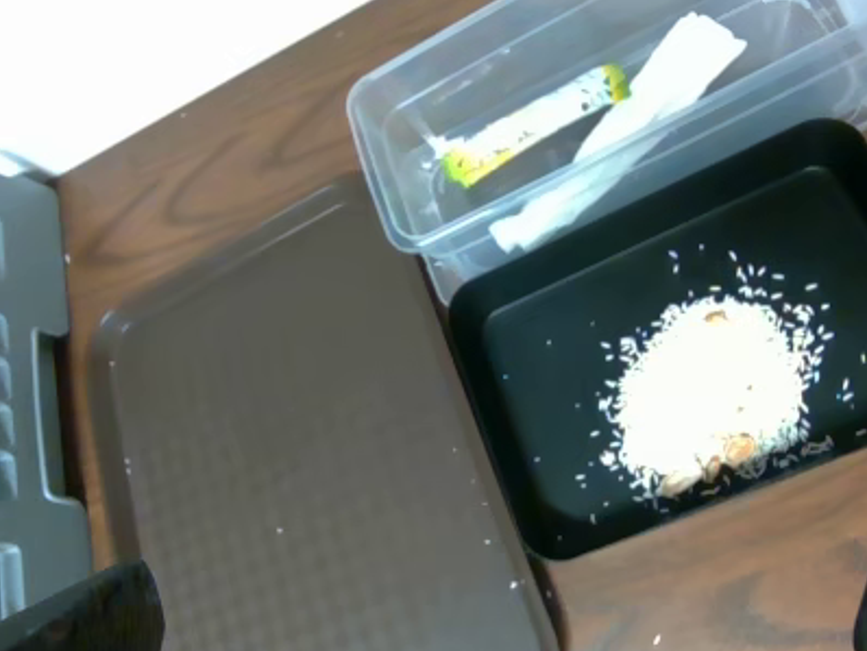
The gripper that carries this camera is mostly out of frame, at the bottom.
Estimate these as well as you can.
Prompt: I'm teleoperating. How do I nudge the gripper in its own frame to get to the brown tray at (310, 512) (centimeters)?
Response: left 13 centimeters / down 23 centimeters / forward 34 centimeters

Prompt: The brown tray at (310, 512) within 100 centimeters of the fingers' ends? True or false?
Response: true

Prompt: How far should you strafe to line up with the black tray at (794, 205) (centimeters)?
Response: right 18 centimeters

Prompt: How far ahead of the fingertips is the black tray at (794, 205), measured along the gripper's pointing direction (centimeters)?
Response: 37 centimeters

